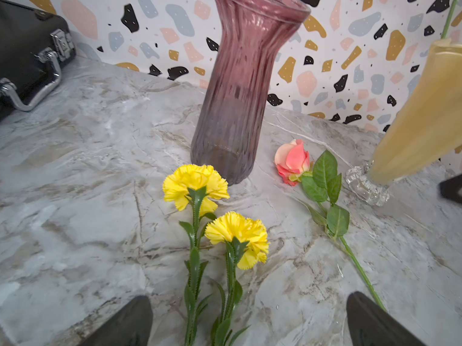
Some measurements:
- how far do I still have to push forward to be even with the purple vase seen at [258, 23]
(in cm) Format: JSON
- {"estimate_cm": 16.0}
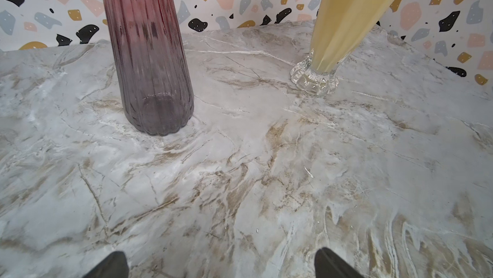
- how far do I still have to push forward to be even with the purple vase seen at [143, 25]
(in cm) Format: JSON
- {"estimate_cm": 16.2}
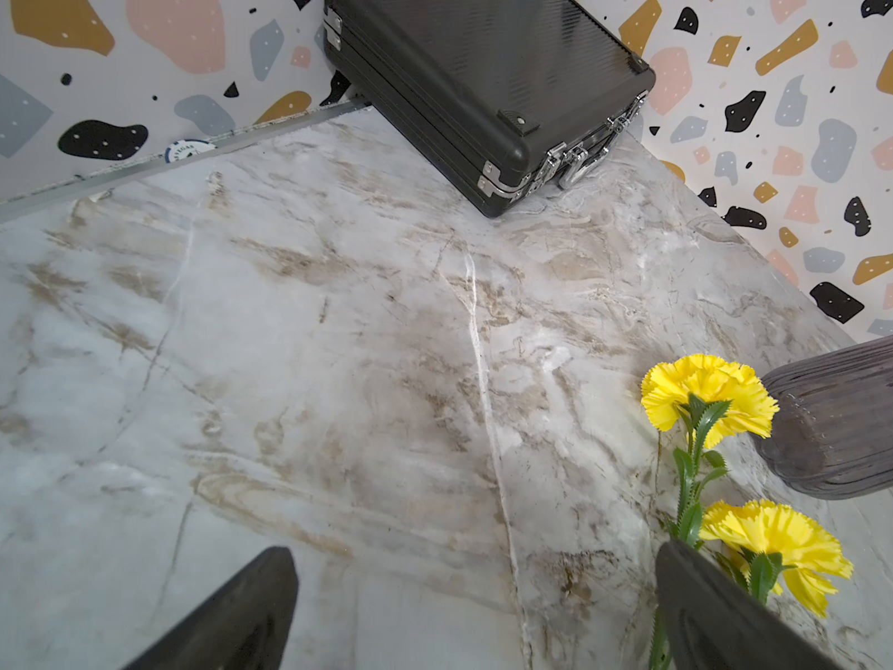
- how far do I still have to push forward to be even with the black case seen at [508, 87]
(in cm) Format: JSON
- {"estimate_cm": 27.8}
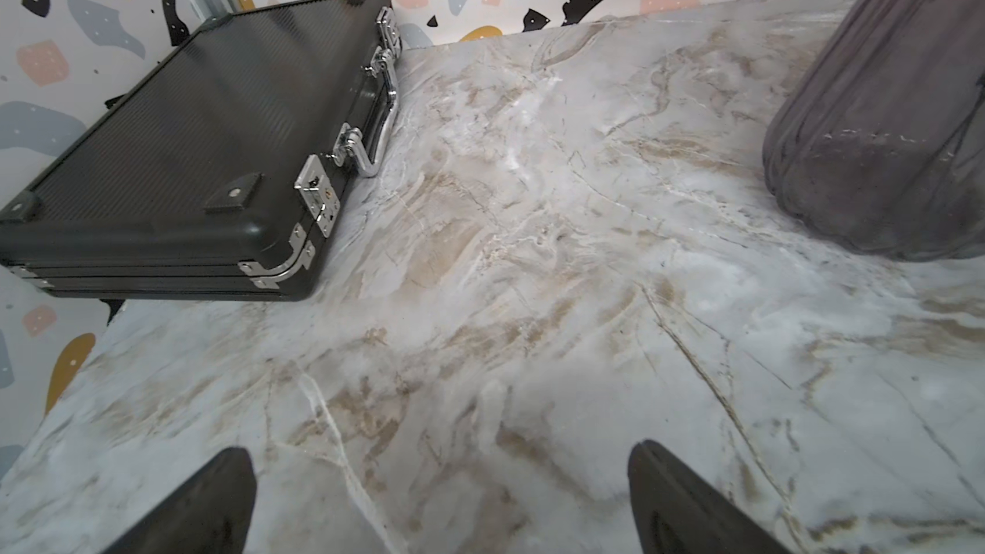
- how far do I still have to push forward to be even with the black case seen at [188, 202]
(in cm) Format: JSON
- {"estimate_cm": 13.5}
